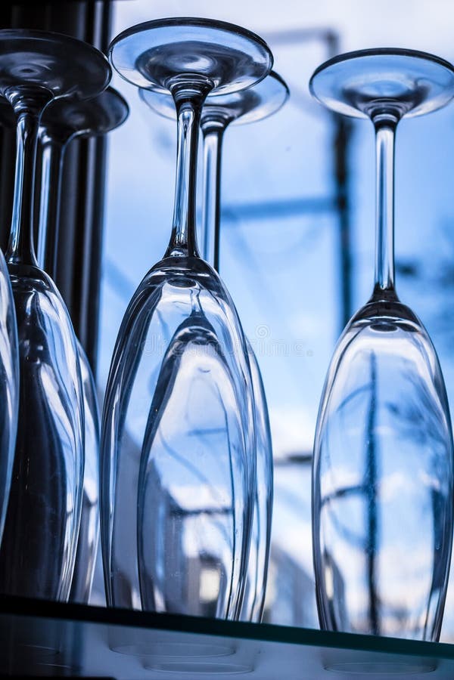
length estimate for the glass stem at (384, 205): 0.077 m.
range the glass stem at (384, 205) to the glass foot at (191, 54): 0.118 m.
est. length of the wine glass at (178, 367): 0.215 m.
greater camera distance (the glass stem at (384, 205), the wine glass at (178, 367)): The glass stem.
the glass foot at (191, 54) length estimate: 0.062 m.
